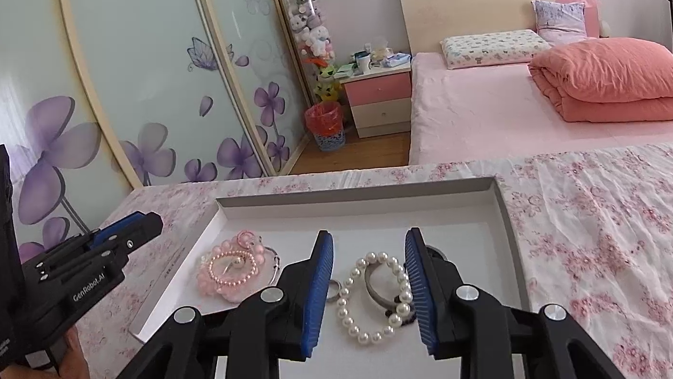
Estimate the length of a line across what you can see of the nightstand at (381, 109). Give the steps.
Physical size ≈ 46.5 cm
Opposite edges: (374, 68), (386, 134)
Apparent size = sqrt((386 - 374)^2 + (134 - 68)^2) = 67 px
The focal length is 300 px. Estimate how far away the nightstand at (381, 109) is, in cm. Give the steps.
Depth = focal length * physical size / apparent size = 300 * 46.5 / 67 = 208.2 cm
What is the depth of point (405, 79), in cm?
182.4
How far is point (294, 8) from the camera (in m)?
1.833
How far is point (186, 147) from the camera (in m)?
1.142
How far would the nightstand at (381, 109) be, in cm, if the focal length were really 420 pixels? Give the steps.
Depth = focal length * physical size / apparent size = 420 * 46.5 / 67 = 291.5 cm
